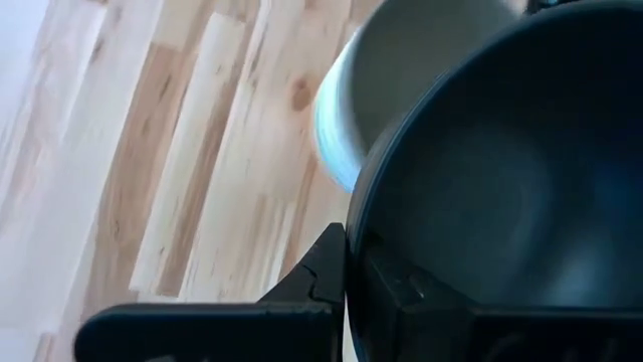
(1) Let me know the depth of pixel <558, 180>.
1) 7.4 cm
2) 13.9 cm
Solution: 2
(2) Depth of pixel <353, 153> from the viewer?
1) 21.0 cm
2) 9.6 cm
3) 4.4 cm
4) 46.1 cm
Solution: 1
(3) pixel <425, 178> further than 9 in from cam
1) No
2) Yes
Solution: 1
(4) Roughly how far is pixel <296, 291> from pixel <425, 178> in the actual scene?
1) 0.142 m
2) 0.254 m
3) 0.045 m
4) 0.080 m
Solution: 4
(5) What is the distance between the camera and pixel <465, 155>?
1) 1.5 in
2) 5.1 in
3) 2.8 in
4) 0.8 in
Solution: 2
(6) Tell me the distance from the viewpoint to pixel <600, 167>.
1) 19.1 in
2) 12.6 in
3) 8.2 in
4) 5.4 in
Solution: 4
